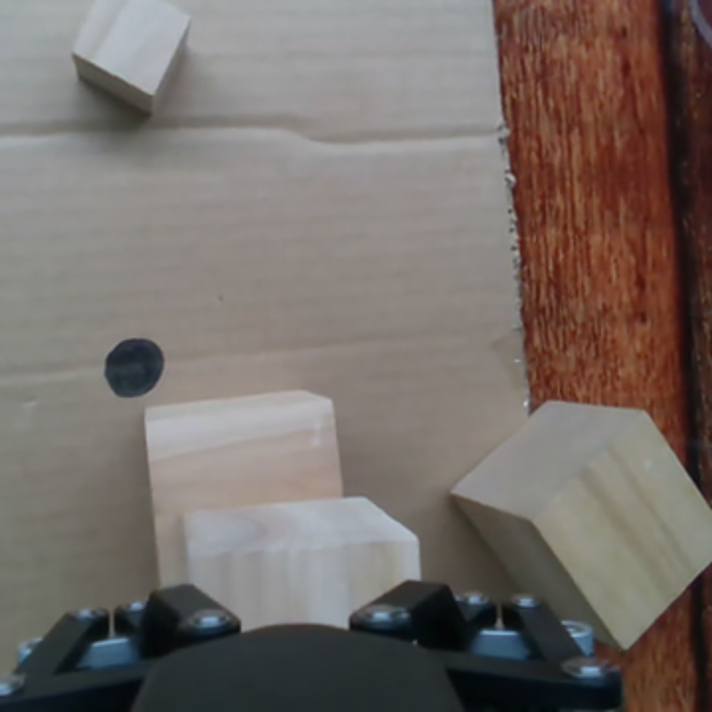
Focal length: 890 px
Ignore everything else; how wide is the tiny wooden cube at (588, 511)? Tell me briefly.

Probably around 0.080 m.

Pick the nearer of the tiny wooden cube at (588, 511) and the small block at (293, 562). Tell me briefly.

The small block is closer.

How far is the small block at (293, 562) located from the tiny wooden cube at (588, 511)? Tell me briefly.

About 0.128 m apart.

